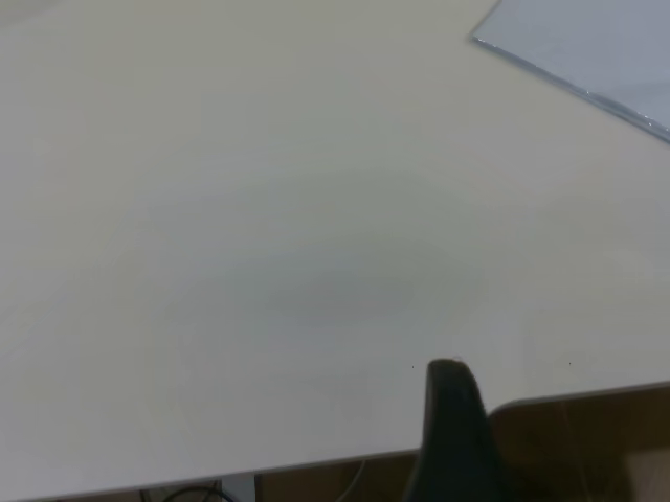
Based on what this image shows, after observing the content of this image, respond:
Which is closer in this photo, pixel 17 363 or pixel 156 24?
pixel 17 363

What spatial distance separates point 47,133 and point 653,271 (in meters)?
0.494

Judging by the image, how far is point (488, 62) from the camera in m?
0.562

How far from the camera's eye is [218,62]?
571 mm

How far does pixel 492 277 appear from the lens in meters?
0.476

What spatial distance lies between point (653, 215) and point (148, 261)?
1.269 feet

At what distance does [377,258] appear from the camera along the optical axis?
486 millimetres

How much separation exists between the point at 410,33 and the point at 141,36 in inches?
9.58

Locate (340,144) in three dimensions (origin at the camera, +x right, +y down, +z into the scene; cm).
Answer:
(-0.1, -9.5, 53.1)

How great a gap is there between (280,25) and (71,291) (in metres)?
0.297

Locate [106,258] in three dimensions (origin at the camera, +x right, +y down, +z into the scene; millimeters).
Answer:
(-180, 0, 493)

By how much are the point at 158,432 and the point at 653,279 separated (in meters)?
0.367

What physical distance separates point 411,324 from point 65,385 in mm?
248

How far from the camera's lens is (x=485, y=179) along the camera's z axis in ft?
1.679

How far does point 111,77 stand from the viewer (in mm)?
567

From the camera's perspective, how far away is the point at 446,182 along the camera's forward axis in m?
0.512

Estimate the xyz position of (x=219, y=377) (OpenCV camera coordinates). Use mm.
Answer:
(-86, 83, 452)

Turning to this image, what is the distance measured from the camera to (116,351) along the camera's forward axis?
1.515 feet

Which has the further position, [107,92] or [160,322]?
[107,92]

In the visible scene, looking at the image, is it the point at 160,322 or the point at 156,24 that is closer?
the point at 160,322

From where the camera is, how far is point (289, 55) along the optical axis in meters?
0.572
